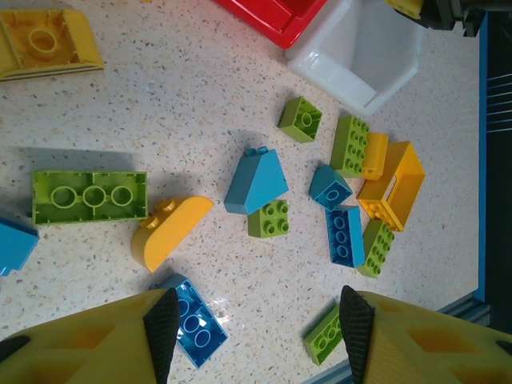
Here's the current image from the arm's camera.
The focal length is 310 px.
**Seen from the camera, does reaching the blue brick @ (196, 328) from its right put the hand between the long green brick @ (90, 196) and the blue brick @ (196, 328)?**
No

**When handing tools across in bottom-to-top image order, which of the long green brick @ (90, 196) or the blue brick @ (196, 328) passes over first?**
The blue brick

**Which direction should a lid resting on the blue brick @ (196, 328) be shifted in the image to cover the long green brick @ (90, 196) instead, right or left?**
Left

